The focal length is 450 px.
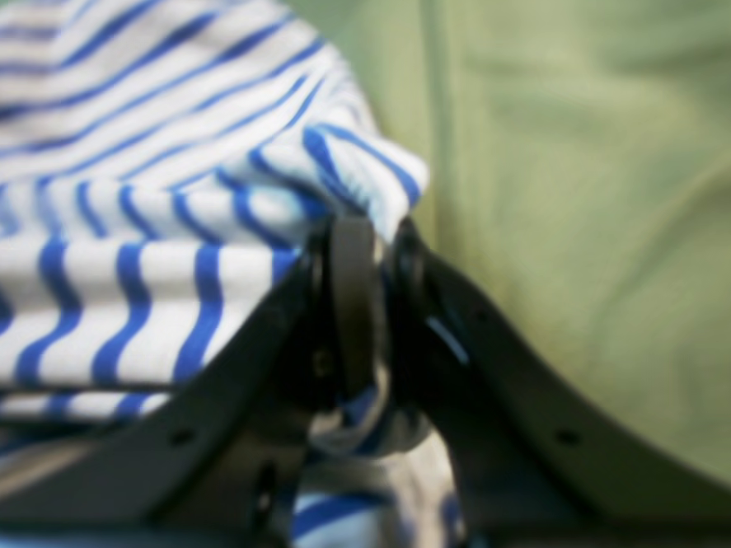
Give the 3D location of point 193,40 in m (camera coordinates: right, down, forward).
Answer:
(-0.070, -0.095, 0.188)

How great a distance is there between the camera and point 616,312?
15.7 centimetres

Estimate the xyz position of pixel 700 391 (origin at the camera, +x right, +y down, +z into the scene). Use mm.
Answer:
(111, 39, 144)

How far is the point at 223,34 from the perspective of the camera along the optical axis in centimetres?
18.7

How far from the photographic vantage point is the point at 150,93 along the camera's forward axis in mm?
186

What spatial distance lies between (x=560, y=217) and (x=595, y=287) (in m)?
0.031

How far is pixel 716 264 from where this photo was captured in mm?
163

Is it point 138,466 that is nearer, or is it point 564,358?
point 138,466

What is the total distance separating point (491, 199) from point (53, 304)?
0.521 feet

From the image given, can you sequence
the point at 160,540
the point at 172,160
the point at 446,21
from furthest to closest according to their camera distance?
the point at 446,21, the point at 172,160, the point at 160,540

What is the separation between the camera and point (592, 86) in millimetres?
202

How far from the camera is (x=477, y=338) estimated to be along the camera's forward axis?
0.077 m

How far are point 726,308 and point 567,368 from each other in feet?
0.210

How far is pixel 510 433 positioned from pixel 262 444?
0.037m

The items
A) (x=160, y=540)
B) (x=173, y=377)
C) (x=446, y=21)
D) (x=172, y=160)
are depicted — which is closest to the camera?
(x=160, y=540)

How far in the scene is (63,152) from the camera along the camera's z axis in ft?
0.586

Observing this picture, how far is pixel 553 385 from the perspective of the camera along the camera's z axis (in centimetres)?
6.6

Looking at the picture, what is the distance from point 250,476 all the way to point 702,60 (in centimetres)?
25.5

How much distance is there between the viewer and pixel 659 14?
0.712 ft

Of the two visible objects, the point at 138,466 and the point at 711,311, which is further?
the point at 711,311

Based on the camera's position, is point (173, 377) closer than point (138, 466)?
No

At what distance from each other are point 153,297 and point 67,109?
0.324 ft

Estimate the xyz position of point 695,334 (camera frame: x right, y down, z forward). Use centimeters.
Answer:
(11.5, 2.1, 15.2)
